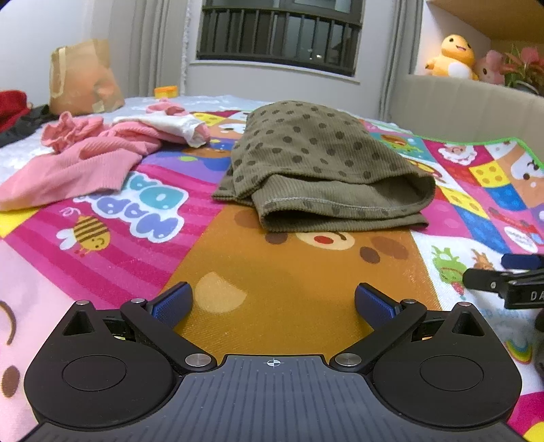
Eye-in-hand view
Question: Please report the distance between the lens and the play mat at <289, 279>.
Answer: I'd estimate 16.6 centimeters.

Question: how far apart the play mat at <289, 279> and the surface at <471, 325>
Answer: 11.7 centimeters or so.

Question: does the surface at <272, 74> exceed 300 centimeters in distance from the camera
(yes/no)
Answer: no

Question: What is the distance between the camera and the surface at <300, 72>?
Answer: Around 185.5 centimeters.

